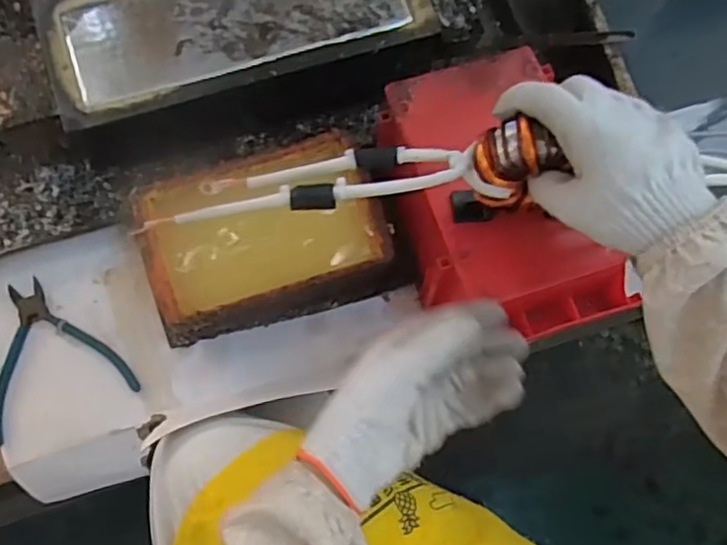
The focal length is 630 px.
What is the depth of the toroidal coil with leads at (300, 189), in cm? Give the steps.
Endpoints: (141, 228), (561, 149)
Physical span ≈ 30.1 cm
Apparent span = √((561 - 141)² + (228 - 149)²) = 427 px
Distance = focal length × physical span / apparent span = 630 × 30.1 / 427 = 44.4 cm
